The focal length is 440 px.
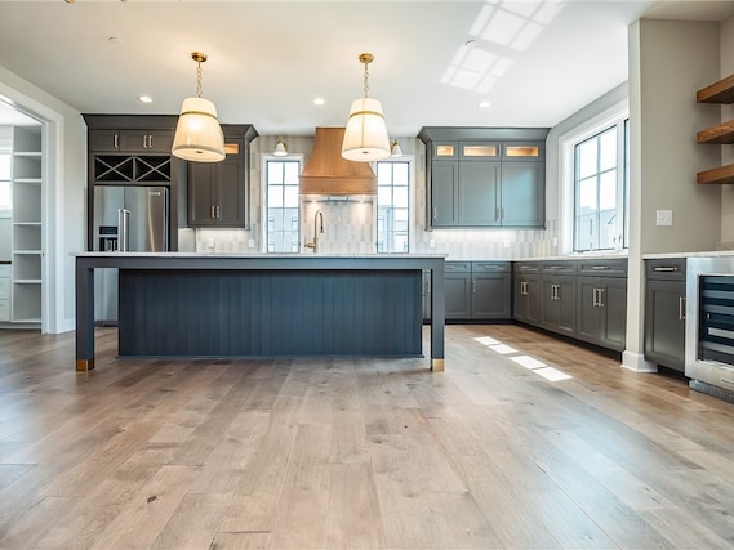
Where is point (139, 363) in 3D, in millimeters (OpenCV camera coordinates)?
(-1786, 699, 3379)

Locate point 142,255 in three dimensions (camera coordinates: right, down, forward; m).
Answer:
(-1.65, -0.14, 3.15)

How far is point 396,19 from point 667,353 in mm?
3094

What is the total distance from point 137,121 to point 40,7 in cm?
254

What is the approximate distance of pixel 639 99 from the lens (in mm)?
3351

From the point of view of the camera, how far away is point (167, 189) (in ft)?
18.5

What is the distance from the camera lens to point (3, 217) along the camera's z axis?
5612 mm

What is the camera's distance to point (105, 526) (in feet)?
4.01

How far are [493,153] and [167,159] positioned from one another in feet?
14.7

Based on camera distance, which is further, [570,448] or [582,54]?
[582,54]

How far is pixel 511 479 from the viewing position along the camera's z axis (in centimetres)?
156

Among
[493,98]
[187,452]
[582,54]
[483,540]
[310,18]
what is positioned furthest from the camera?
[493,98]

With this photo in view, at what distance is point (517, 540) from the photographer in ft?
3.97

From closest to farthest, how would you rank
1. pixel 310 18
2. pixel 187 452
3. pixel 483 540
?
pixel 483 540
pixel 187 452
pixel 310 18

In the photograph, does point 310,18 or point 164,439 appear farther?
point 310,18

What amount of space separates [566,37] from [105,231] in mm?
5488

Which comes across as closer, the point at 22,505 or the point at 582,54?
the point at 22,505

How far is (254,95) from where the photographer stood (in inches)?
193

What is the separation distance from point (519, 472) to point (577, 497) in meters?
0.21

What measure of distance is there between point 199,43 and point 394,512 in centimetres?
385

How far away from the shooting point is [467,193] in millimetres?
6247

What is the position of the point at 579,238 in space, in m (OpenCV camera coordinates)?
(2.65, -0.45, 5.61)

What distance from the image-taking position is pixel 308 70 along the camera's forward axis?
4.21 metres
